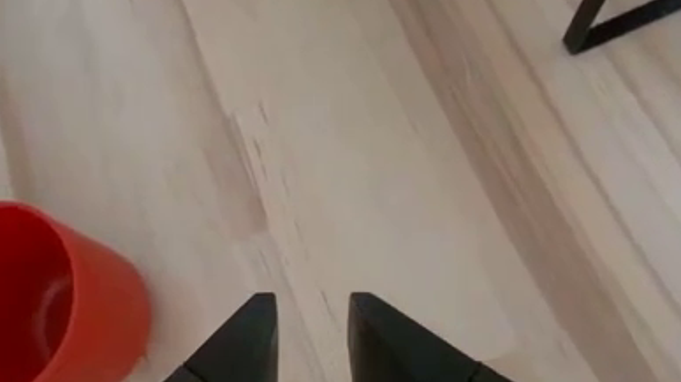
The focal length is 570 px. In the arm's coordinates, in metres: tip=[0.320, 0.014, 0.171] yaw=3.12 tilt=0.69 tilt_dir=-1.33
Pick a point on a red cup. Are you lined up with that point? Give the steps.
Red cup: pixel (16, 305)
Going straight down, the gripper lands at: (368, 363)
Offset right in the image ~ -0.181 m
Offset up in the image ~ 0.030 m
Image right, in the arm's axes = (cos(yaw), sin(yaw)) = (cos(3.12), sin(3.12)) = (-1.000, 0.022)
Image up, in the arm's axes = (-sin(yaw), cos(yaw)) = (-0.022, -1.000)
Move = offset right * image right + offset up * image up = -0.181 * (-1.000, 0.022) + 0.030 * (-0.022, -1.000) = (0.180, -0.034) m
New position = tip + move = (0.320, 0.014) + (0.180, -0.034) = (0.500, -0.020) m
Length of the move = sqrt(0.180**2 + (-0.034)**2) = 0.183 m
Lined up (within 0.02 m)? 0.183 >= 0.02, so no
